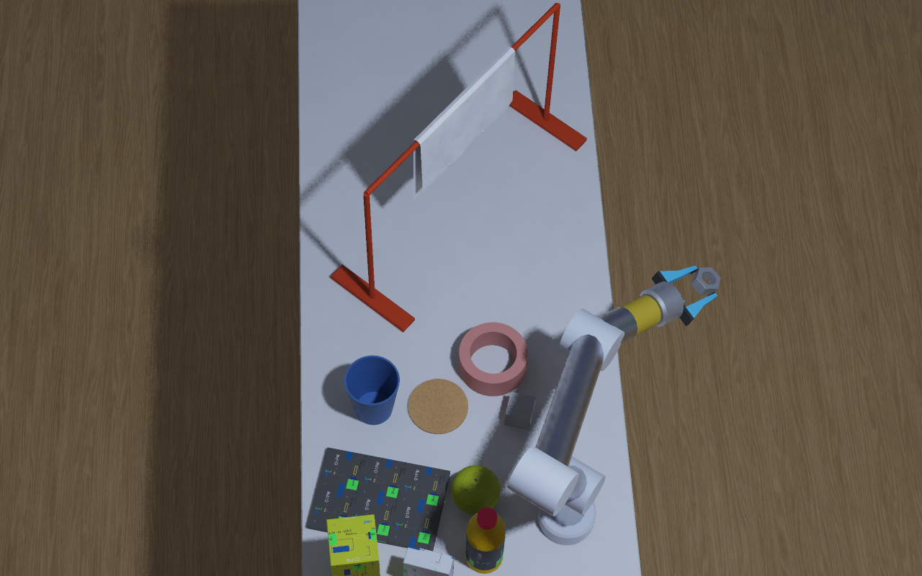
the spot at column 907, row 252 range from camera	4.1 m.
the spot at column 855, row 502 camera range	3.8 m.
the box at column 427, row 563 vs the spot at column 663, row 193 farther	The spot at column 663, row 193.
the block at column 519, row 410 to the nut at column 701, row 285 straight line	0.3 m.
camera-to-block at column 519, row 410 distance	2.8 m.
